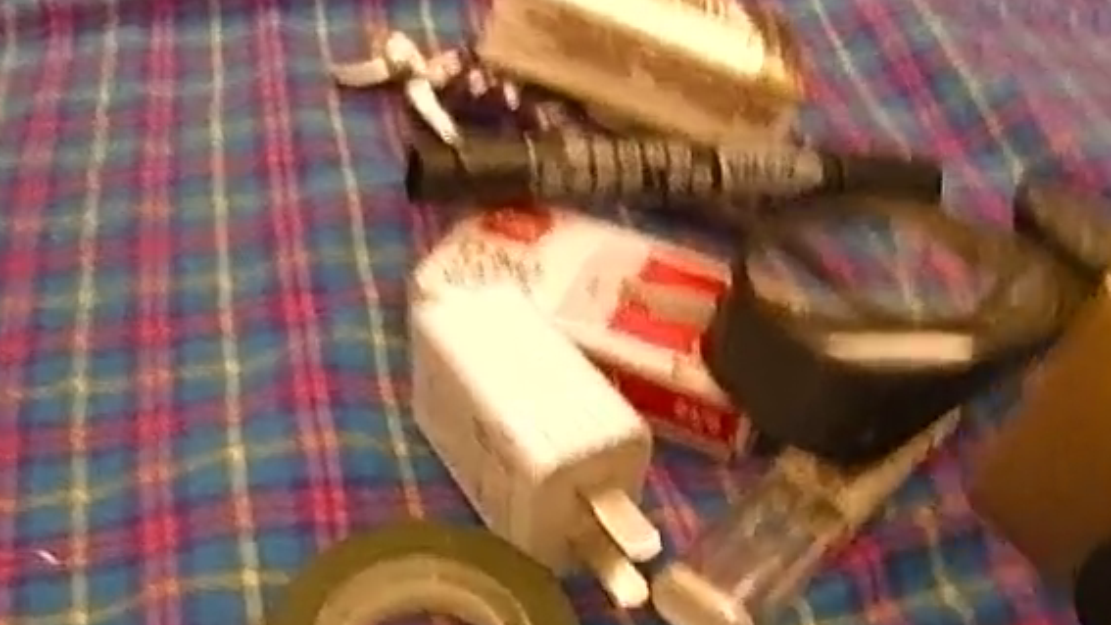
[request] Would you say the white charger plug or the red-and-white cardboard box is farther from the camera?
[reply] The red-and-white cardboard box.
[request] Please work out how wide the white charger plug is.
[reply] Approx. 30mm.
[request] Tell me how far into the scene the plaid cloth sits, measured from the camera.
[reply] Approx. 220mm.
